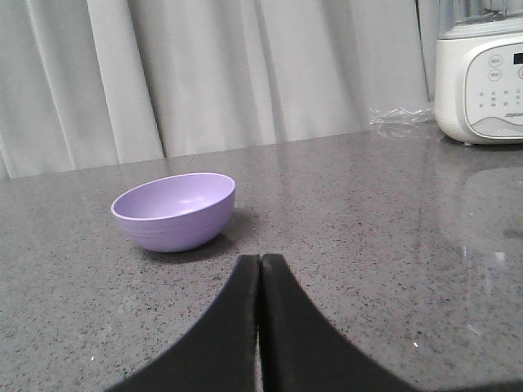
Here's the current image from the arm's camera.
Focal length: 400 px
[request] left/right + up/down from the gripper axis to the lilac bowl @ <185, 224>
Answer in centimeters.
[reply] To line the gripper up with the lilac bowl @ <185, 224> in its own frame, it should move 6.9 centimeters to the left and 10.5 centimeters down.
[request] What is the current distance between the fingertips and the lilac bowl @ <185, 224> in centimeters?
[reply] The separation between the fingertips and the lilac bowl @ <185, 224> measures 27.6 centimeters.
